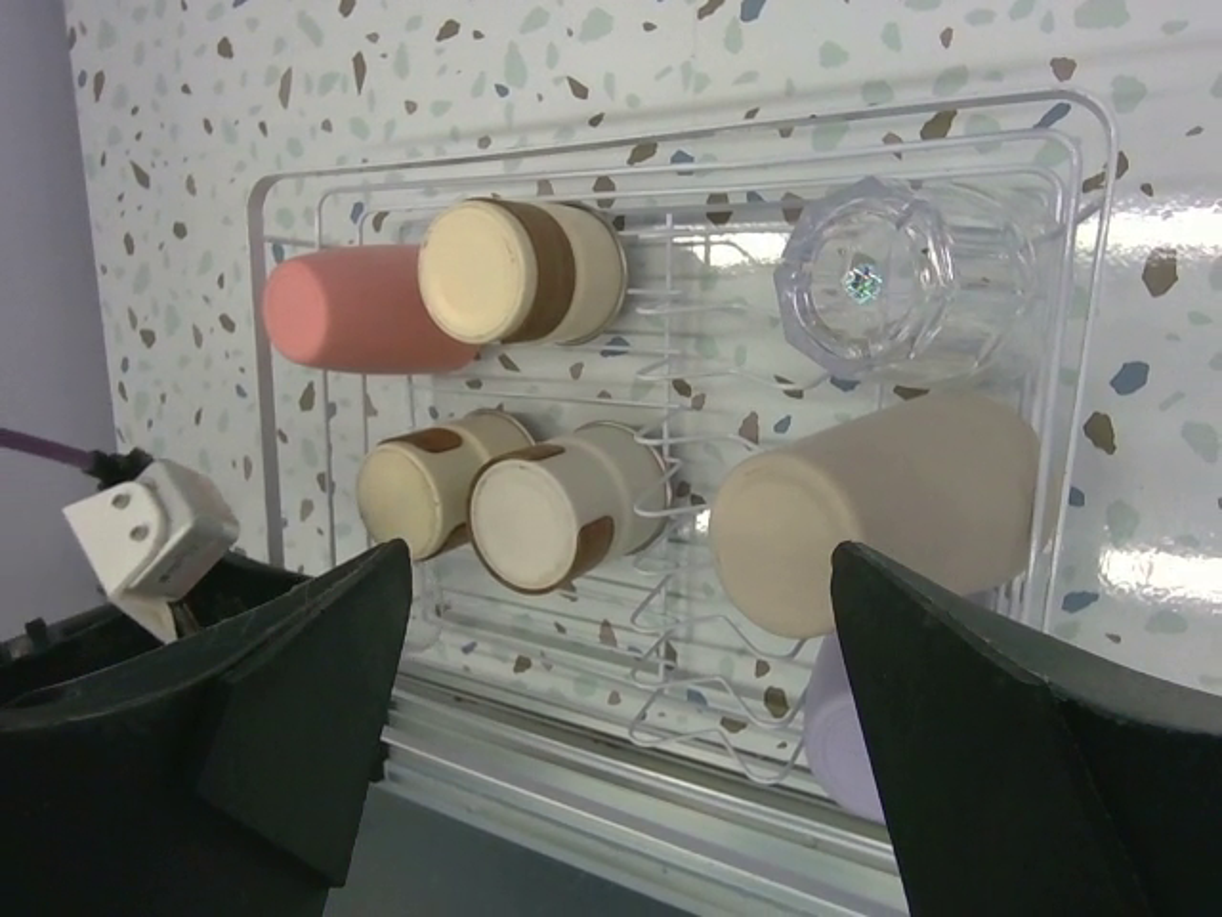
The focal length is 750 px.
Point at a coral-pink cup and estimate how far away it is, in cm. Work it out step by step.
Position in the image: (346, 310)
Edges: (364, 248), (371, 372)
Size in pixels = √((371 − 364)² + (372 − 248)²) = 124 px
Real size ≈ 6.4 cm
Depth = focal length × real size / size in pixels = 750 × 6.4 / 124 = 38.7 cm
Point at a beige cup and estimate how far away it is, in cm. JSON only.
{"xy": [554, 514], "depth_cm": 34.5}
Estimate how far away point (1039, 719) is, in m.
0.07
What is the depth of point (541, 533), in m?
0.35
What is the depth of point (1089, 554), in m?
0.34
